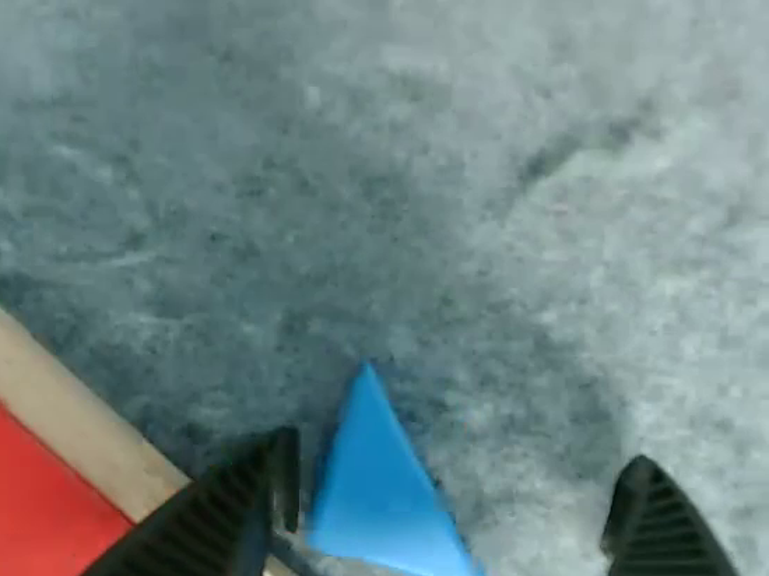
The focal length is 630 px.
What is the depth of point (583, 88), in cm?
11.7
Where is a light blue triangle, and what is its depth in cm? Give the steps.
Position in the image: (383, 495)
Edge pixels: (308, 539), (428, 474)
Span in pixels = sqrt((428 - 308)**2 + (539 - 474)**2) = 136 px
Real span ~ 2.4 cm
Distance from the camera = focal length * real span / span in pixels = 630 * 2.4 / 136 = 11.1 cm
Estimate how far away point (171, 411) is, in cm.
11.4
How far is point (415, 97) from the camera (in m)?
0.12
